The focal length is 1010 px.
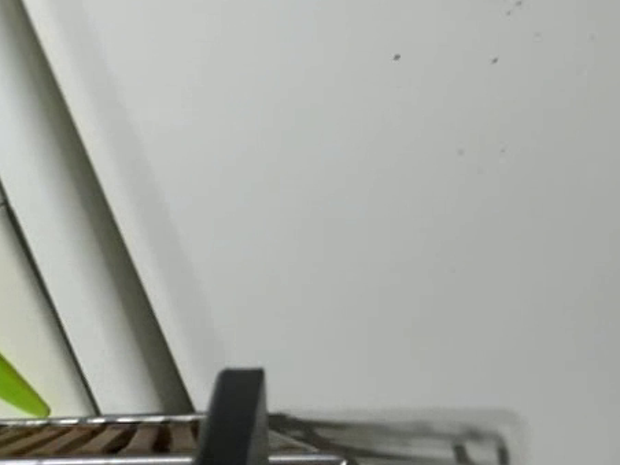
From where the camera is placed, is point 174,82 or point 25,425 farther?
point 25,425

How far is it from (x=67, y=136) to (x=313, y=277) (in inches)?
4.65

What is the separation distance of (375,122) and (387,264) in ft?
0.199

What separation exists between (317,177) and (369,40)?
0.195 feet

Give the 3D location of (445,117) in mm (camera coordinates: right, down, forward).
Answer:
(53, -45, 396)

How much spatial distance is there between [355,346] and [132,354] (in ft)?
0.334

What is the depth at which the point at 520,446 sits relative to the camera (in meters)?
0.444

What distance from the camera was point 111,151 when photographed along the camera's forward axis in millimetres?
424

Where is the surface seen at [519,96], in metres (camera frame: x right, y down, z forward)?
(0.081, -0.052, 0.389)

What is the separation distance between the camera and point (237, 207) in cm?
42.3

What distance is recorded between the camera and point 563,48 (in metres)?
0.381

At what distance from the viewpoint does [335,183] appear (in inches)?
16.23

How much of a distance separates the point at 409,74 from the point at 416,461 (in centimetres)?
17.8

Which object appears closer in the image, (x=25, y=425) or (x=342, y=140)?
(x=342, y=140)

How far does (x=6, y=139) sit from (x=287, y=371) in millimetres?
155

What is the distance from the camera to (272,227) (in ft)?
1.390

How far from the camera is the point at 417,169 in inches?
15.93

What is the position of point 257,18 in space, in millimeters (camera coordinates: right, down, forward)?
(-20, -83, 395)

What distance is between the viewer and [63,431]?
45.3 cm

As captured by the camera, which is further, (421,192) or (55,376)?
(55,376)

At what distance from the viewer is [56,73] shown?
16.38 inches
